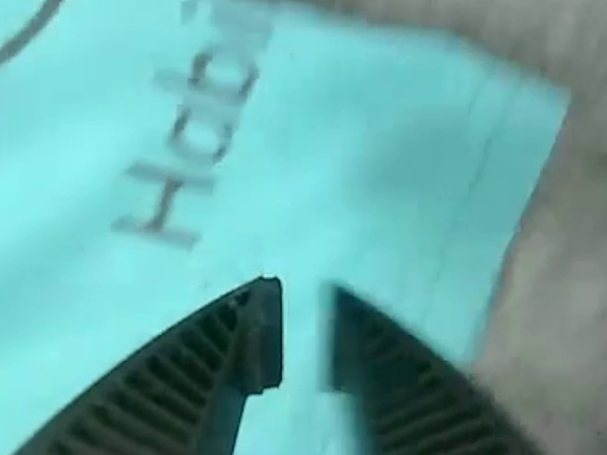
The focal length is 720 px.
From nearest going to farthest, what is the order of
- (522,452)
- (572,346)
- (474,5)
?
1. (522,452)
2. (474,5)
3. (572,346)

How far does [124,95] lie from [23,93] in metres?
0.022

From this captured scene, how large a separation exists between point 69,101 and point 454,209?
94mm

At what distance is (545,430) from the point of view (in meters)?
0.194

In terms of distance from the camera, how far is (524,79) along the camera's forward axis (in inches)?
6.57

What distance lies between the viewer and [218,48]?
16.4 cm

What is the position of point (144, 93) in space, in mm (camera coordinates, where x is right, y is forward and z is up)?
(-37, 166, 31)

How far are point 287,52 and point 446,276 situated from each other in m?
0.068

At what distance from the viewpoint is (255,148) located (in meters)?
0.171

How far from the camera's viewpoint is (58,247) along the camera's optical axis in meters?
0.177

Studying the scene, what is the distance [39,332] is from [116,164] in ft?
0.156

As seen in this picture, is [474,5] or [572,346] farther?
[572,346]

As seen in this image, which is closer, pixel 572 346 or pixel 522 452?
pixel 522 452

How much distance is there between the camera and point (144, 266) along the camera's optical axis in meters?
0.179

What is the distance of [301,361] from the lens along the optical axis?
0.615ft

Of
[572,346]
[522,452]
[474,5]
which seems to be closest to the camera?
[522,452]

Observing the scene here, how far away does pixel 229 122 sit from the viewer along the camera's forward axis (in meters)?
0.169

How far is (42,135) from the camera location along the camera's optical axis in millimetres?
169

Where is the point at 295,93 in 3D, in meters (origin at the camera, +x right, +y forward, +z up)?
(-0.002, 0.167, 0.031)

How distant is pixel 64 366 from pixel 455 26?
0.416 ft

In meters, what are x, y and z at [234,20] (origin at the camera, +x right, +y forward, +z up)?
(-0.016, 0.162, 0.047)

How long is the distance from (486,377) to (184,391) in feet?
0.354

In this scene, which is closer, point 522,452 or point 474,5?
point 522,452
